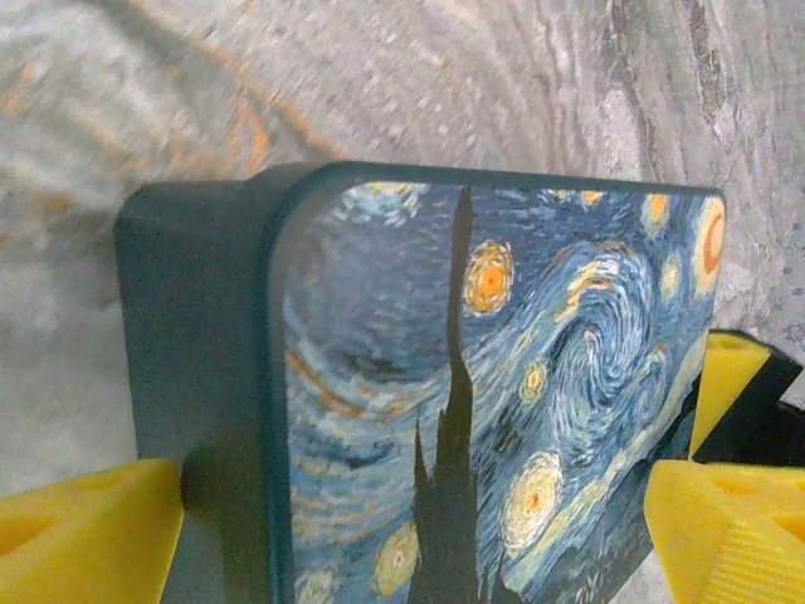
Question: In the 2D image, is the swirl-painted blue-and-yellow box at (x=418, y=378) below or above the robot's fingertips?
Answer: Above.

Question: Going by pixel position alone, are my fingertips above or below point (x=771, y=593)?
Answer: Above.

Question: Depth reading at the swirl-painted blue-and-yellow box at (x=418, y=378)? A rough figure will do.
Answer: 0.08 m.

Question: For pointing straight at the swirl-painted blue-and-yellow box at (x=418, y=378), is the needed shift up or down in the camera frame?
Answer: Up.

